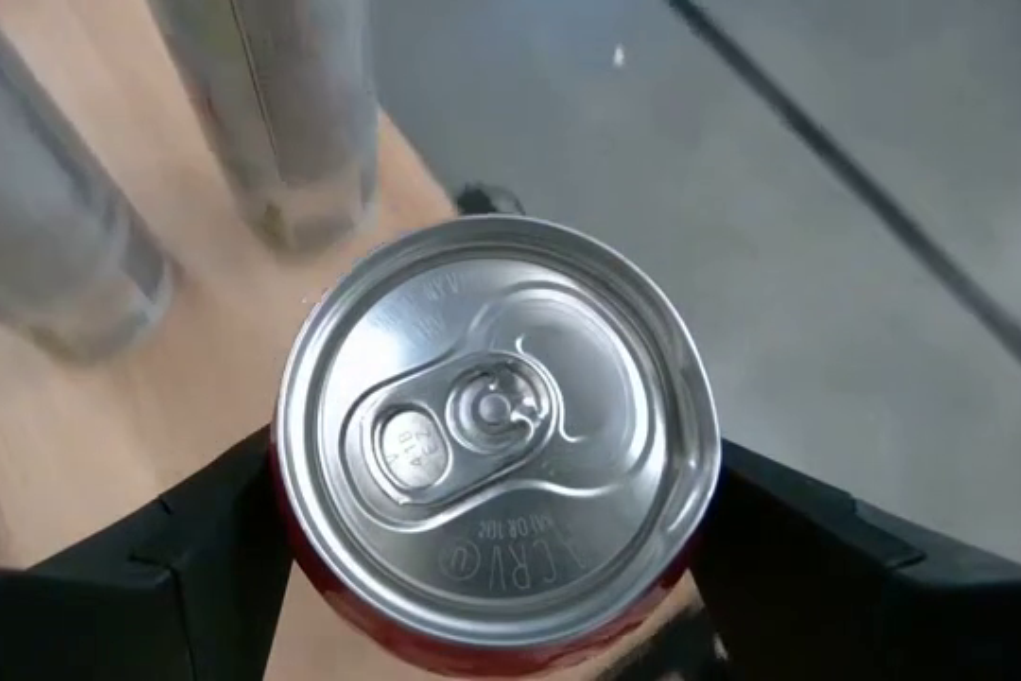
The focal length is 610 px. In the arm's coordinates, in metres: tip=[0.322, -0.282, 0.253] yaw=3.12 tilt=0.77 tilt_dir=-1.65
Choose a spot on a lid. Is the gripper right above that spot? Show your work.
Lid: pixel (498, 445)
Spot straight below the gripper: (498, 444)
Error right in the picture: about -0.005 m
Error up in the picture: about -0.007 m
Picture right, in the arm's axes = (cos(yaw), sin(yaw)) = (cos(3.12), sin(3.12)) = (-1.000, 0.022)
Picture up, in the arm's axes = (-sin(yaw), cos(yaw)) = (-0.022, -1.000)
Move = error right * picture right + error up * picture up = -0.005 * (-1.000, 0.022) + (-0.007) * (-0.022, -1.000) = (0.005, 0.007) m
New position = tip + move = (0.322, -0.282) + (0.005, 0.007) = (0.327, -0.275) m
Distance to move = sqrt(0.005^2 + 0.007^2) = 0.009 m
Lined up (within 0.02 m)? 0.009 < 0.02, so yes
